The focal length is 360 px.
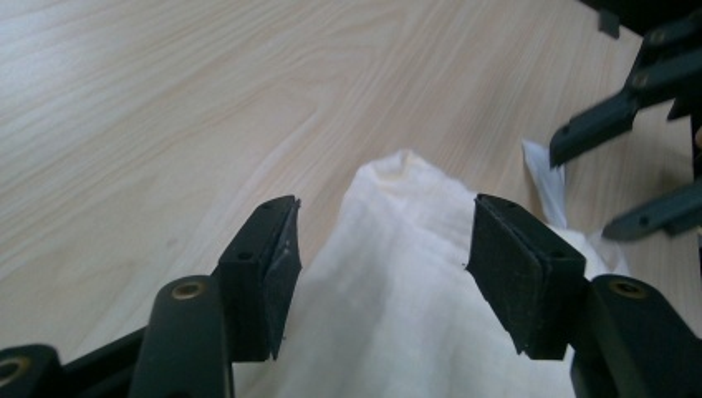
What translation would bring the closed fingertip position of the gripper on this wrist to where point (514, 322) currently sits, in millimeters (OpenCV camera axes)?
(27, 20, -33)

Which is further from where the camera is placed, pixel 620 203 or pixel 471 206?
pixel 620 203

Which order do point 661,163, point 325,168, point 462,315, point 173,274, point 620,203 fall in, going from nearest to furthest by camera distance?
point 173,274 < point 462,315 < point 325,168 < point 620,203 < point 661,163

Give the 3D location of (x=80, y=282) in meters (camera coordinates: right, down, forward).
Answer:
(-0.093, 0.029, 0.122)

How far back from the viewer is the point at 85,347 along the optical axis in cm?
11.4

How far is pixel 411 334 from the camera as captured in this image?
144mm

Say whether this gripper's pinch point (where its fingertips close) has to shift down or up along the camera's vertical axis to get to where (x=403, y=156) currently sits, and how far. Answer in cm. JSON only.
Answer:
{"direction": "up", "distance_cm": 3.0}

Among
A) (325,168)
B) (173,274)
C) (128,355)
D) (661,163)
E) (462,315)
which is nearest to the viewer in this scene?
(128,355)

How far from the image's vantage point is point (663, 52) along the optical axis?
167 millimetres

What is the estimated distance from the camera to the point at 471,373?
0.143 meters

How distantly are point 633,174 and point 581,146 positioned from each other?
11.1cm

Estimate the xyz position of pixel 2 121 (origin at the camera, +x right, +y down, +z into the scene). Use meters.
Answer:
(-0.140, -0.031, 0.143)

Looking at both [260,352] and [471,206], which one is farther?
[471,206]

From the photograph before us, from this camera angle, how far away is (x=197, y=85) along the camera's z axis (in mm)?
178

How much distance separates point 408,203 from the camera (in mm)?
176

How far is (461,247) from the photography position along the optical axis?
170 mm

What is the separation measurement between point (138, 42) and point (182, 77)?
0.032 metres

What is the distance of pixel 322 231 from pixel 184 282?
0.090 metres

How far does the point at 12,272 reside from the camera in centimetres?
11.9

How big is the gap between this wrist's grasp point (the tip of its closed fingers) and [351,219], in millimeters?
51

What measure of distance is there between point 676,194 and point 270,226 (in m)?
0.153

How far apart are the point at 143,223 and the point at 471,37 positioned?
0.828 feet

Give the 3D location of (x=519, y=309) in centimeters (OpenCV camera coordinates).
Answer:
(3.7, 2.4, 7.8)

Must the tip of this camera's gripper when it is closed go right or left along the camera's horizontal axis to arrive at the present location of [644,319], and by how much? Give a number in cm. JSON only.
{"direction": "right", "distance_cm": 3.8}

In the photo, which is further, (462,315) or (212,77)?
(212,77)

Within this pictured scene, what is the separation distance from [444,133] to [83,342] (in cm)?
18.9

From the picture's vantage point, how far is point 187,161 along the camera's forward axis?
156 millimetres
